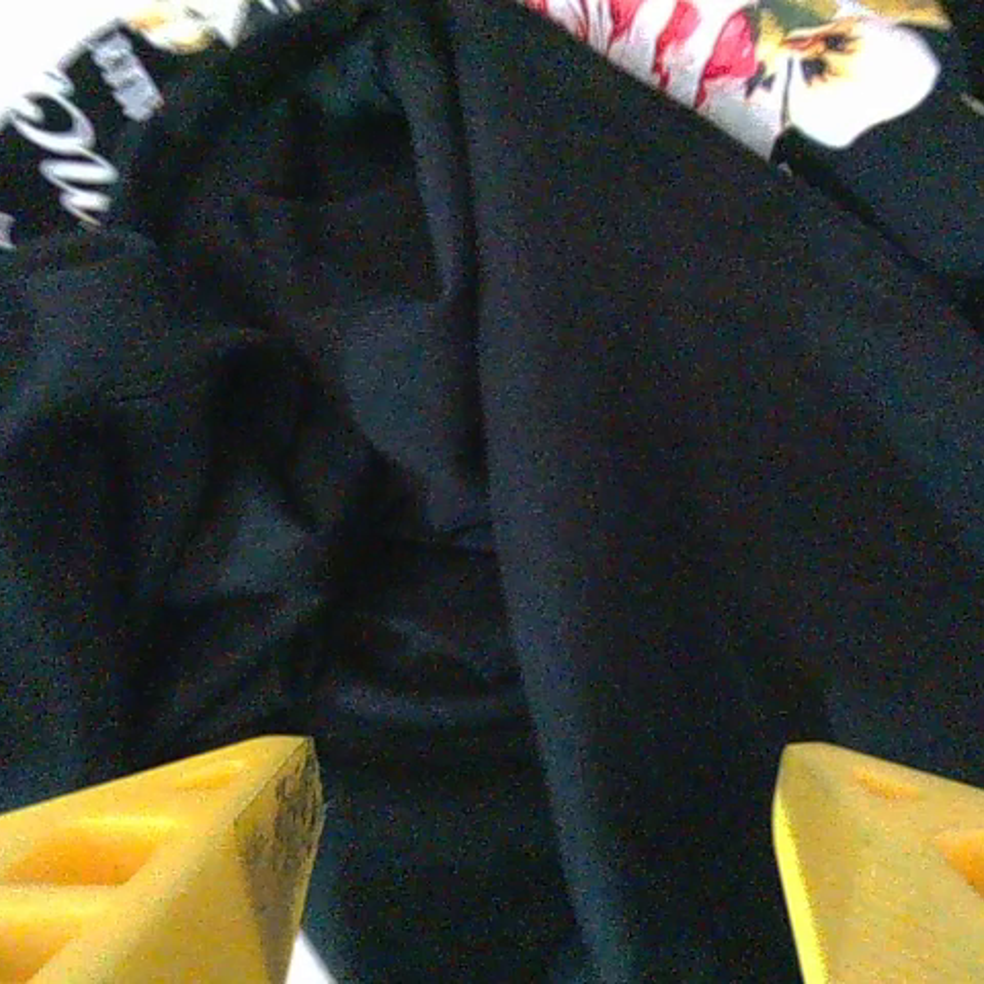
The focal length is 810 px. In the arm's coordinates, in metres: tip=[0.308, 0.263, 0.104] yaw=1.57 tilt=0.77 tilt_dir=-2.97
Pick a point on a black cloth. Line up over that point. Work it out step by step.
Black cloth: at (497, 439)
Going straight down, the gripper lands at: (590, 764)
Offset right in the picture ~ -0.013 m
Offset up in the picture ~ 0.053 m
Picture right, in the arm's axes = (cos(yaw), sin(yaw)) = (cos(1.57), sin(1.57)) = (0.001, 1.000)
Picture up, in the arm's axes = (-sin(yaw), cos(yaw)) = (-1.000, 0.001)
Move = offset right * picture right + offset up * picture up = -0.013 * (0.001, 1.000) + 0.053 * (-1.000, 0.001) = (-0.053, -0.013) m
Goal = tip + move = (0.308, 0.263) + (-0.053, -0.013) = (0.255, 0.250) m
Distance to move = sqrt((-0.053)**2 + (-0.013)**2) = 0.055 m
Already lined up (within 0.02 m)? 0.055 >= 0.02, so no
